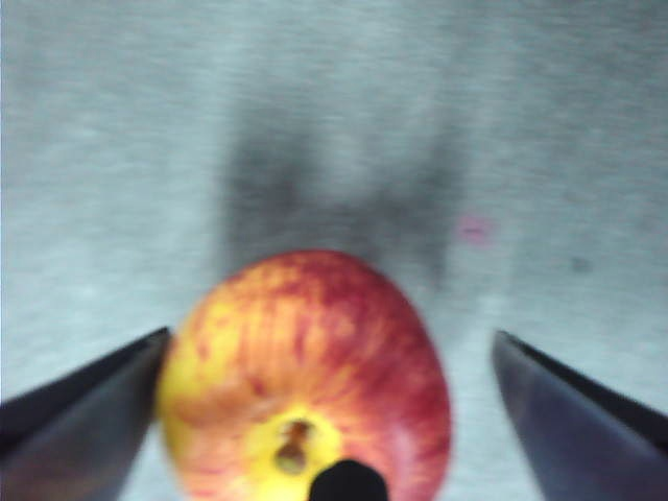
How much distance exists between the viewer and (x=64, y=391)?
0.294 ft

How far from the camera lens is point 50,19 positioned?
145 millimetres

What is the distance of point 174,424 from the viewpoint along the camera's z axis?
0.328 feet

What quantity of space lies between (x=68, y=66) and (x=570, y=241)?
17.1cm

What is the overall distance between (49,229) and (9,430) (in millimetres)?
99

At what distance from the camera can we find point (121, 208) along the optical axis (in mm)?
155

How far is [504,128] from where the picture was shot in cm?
15.2

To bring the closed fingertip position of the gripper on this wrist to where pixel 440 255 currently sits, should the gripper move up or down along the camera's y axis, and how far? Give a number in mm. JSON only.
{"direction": "up", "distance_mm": 24}

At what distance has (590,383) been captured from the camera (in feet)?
0.336

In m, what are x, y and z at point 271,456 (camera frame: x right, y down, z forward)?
(-0.015, 0.044, 0.101)

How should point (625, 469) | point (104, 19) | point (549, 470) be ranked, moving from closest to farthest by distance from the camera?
point (625, 469) → point (549, 470) → point (104, 19)

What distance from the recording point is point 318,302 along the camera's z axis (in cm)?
10.1

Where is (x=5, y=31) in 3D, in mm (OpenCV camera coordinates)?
(-105, -68, 146)

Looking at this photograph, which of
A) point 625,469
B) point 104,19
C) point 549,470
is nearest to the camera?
point 625,469

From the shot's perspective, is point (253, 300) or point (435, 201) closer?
point (253, 300)

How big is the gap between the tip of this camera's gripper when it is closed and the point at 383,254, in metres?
0.037

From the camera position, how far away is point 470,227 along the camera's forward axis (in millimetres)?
156

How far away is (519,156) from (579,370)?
7.7 centimetres

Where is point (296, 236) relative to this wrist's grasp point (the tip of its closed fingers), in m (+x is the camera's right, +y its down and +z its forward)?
(-0.015, -0.030, 0.023)

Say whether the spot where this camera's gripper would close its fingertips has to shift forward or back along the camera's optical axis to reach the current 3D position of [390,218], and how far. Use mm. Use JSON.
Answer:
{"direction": "forward", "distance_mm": 22}

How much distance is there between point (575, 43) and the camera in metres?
0.148

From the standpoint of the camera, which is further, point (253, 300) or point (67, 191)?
point (67, 191)

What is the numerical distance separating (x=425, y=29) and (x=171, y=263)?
0.111 meters

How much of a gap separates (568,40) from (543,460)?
0.123 metres

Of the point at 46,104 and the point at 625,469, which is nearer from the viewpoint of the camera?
the point at 625,469

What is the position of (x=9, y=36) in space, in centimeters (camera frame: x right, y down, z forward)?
(-10.4, -6.7, 14.6)

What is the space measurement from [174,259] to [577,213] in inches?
5.29
